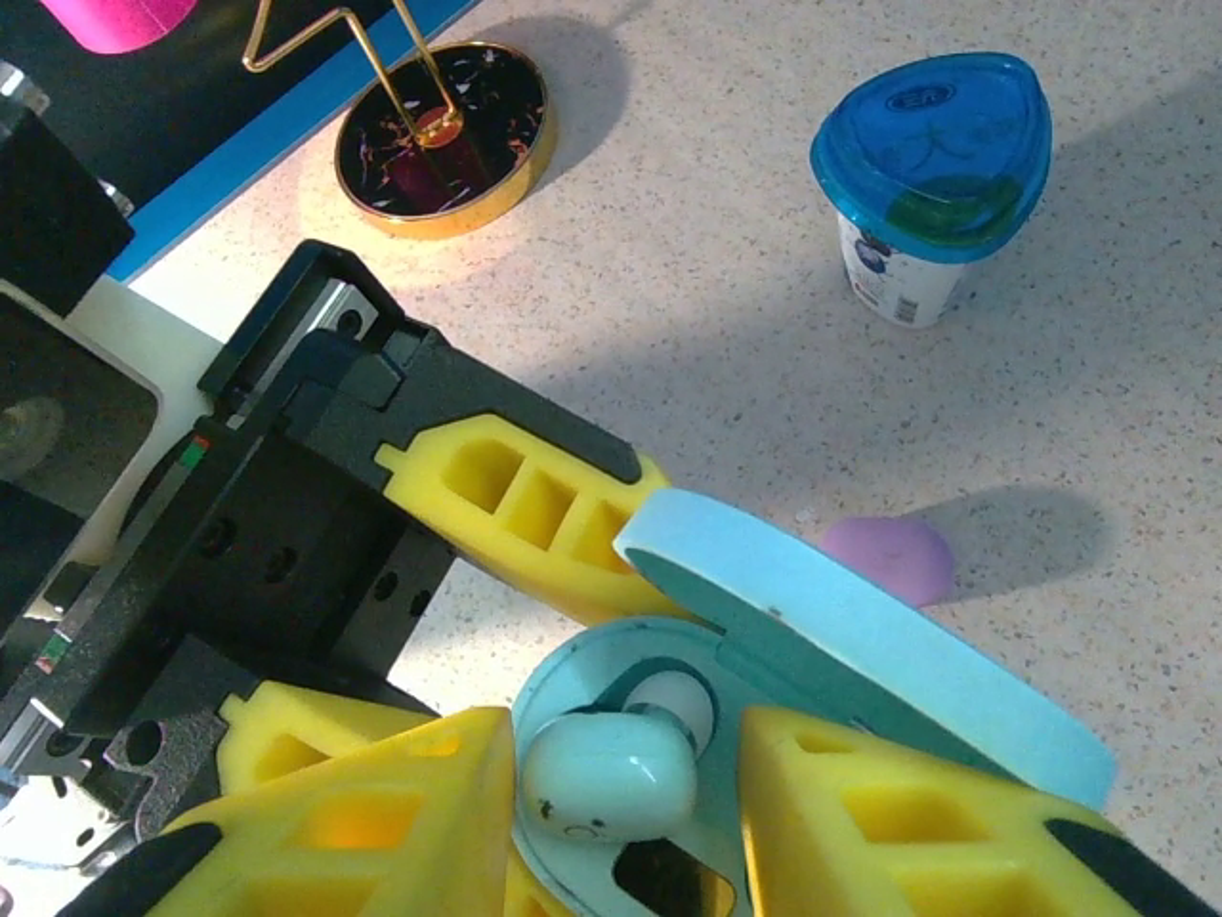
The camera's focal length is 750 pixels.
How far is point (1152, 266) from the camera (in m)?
0.38
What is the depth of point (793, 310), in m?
0.42
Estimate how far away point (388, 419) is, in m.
0.12
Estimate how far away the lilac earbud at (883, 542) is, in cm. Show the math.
Physical size: about 5.3 cm
Edge pixels: (846, 519), (951, 584)
Size in the image = sqrt((951 - 846)^2 + (584 - 519)^2) = 123 px
Depth = focal length * physical size / size in the image = 750 * 5.3 / 123 = 32.3 cm
